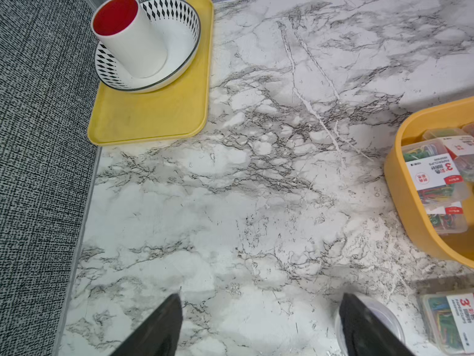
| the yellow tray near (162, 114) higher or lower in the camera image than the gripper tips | higher |
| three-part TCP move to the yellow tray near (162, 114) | left by 165 mm, up by 34 mm and forward by 308 mm |
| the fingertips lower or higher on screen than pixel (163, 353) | higher |
